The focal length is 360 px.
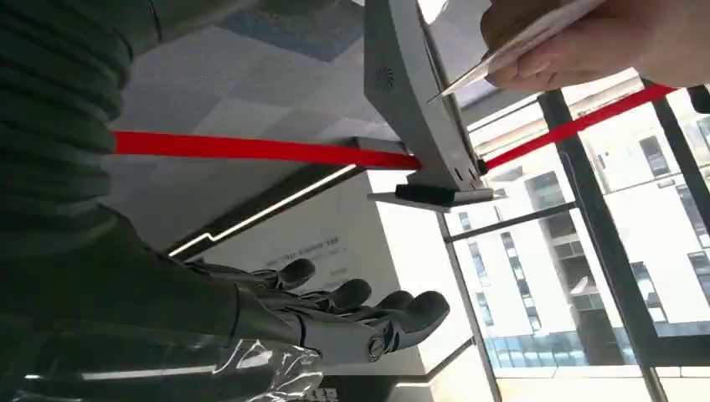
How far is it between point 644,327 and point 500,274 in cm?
109.5

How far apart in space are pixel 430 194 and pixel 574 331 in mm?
2704

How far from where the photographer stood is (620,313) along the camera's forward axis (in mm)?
2676

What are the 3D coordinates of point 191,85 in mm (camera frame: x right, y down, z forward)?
(-847, -608, 1857)

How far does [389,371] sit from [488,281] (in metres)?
1.307

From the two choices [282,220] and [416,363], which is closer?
[416,363]

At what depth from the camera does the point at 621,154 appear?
2709 millimetres

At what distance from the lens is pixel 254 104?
2.199 meters

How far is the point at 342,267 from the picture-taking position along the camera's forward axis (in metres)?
3.124

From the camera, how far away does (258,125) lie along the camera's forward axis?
2.471 metres

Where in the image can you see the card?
(519, 43)

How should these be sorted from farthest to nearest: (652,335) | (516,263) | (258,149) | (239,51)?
(516,263) → (652,335) → (239,51) → (258,149)

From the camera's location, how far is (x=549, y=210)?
3019mm

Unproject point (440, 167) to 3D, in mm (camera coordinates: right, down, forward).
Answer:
(268, -113, 1142)

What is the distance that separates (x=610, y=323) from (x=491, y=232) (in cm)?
115.2

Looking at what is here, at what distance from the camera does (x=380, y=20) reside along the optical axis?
1.256 m

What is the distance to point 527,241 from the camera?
126.35 inches

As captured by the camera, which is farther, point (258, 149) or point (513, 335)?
point (513, 335)
